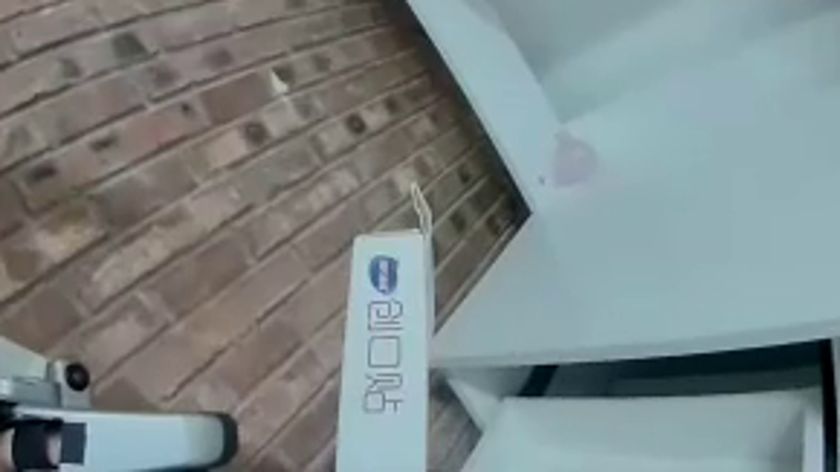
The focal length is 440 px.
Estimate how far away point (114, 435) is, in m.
0.171
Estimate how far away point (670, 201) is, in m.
0.463
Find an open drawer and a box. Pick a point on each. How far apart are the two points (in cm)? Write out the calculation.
Open drawer: at (653, 464), depth ≈ 40.4 cm
Box: at (386, 421), depth ≈ 10.6 cm
Gap across the image ≈ 34.4 cm
Depth gap = 40.4 - 10.6 = 29.8 cm
Distance = √(gap across the image² + depth gap²) = √(34.4² + 29.8²) = 45.5 cm
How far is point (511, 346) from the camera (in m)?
0.407
